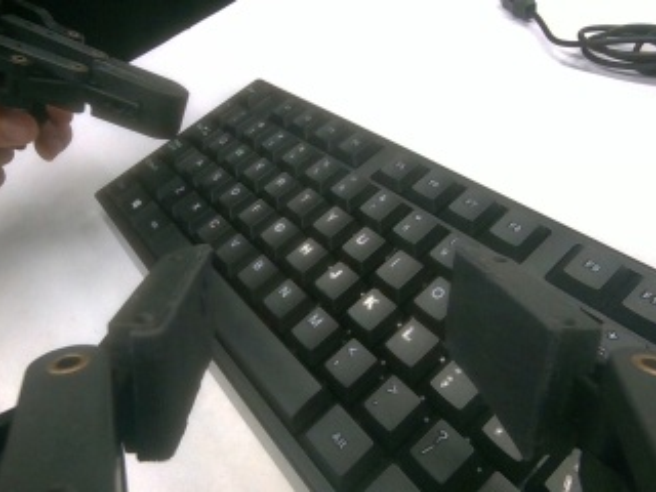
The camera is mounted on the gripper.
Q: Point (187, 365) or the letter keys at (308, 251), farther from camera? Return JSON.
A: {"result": "letter keys at (308, 251)"}
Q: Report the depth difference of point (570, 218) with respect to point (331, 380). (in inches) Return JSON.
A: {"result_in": 1.8}
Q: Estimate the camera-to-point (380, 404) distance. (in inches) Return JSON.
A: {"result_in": 5.5}
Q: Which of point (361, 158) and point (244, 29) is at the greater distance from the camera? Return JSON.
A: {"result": "point (244, 29)"}
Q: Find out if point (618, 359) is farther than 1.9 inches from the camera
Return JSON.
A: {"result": true}
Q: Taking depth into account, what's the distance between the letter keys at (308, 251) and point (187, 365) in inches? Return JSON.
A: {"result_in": 4.3}
